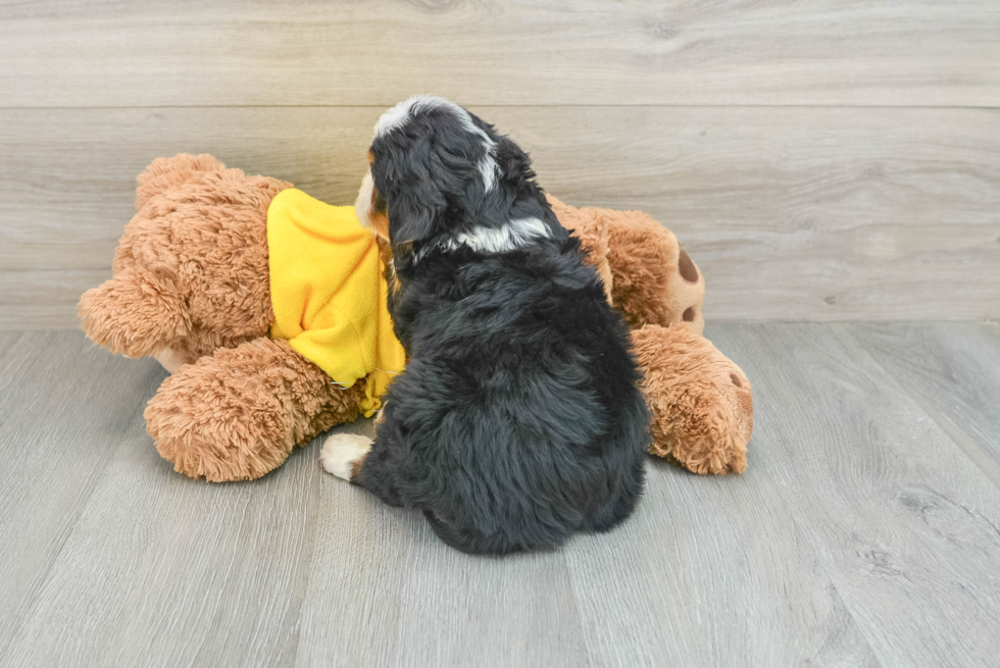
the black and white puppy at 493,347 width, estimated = 19.1cm.
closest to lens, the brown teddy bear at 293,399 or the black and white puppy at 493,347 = The black and white puppy.
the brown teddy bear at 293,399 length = 46.4cm.
